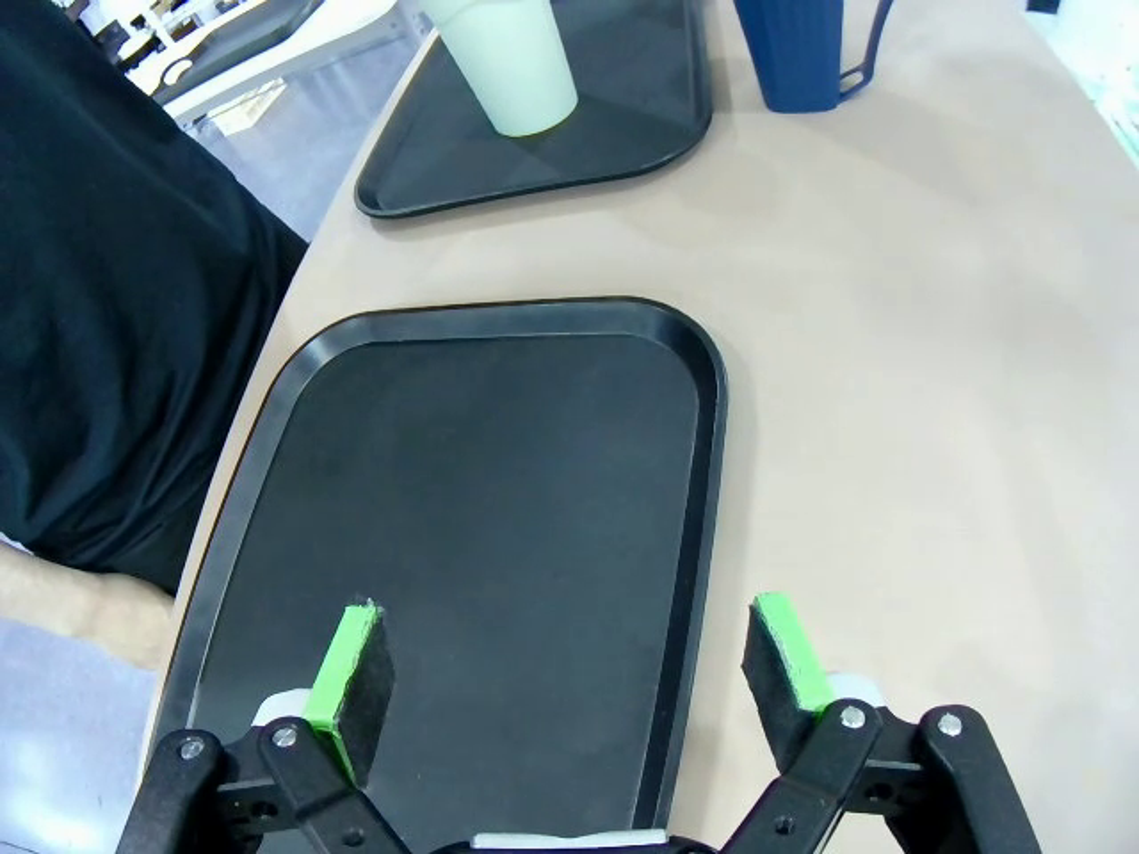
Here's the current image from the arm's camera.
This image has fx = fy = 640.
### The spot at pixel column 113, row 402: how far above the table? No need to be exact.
Its height is 6 centimeters.

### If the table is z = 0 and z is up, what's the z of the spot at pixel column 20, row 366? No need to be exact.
Its height is 13 centimeters.

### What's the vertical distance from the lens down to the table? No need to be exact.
The camera is at 25 centimeters.

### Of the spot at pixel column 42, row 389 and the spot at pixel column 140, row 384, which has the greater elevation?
The spot at pixel column 42, row 389 is higher.

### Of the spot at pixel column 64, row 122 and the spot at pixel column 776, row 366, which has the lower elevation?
It's the spot at pixel column 776, row 366.

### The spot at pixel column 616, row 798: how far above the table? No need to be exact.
Its height is 0 centimeters.

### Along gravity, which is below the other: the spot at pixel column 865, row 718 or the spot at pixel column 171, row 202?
The spot at pixel column 171, row 202 is lower.

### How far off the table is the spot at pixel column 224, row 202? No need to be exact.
Its height is 6 centimeters.

